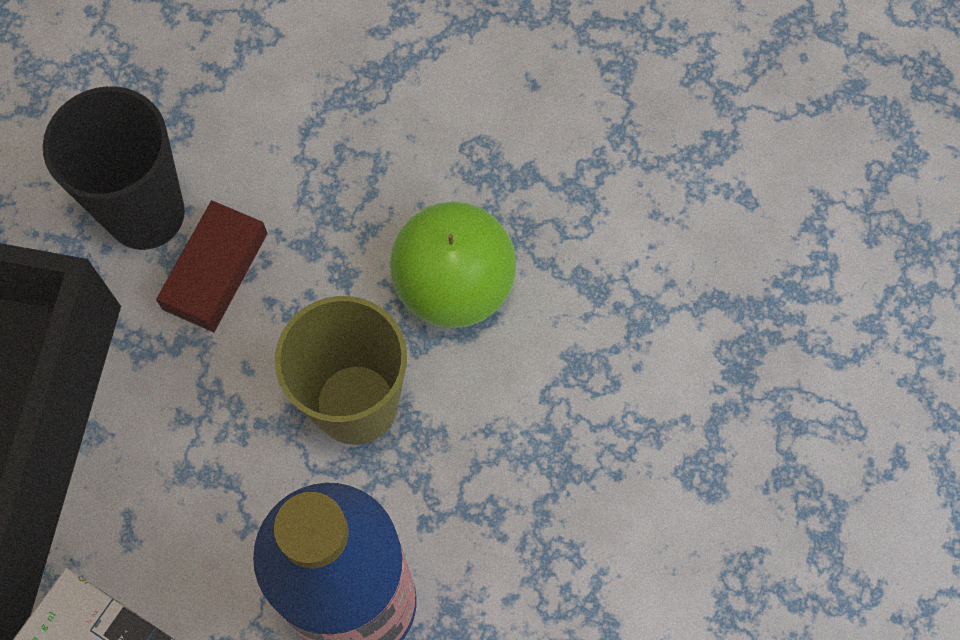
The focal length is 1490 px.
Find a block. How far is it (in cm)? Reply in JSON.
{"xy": [212, 266], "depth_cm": 86.1}
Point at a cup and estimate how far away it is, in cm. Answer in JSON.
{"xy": [114, 158], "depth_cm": 86.9}
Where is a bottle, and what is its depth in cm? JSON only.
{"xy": [335, 566], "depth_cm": 64.1}
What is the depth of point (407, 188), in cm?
89.6
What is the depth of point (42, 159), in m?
0.91
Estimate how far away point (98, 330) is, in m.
0.84
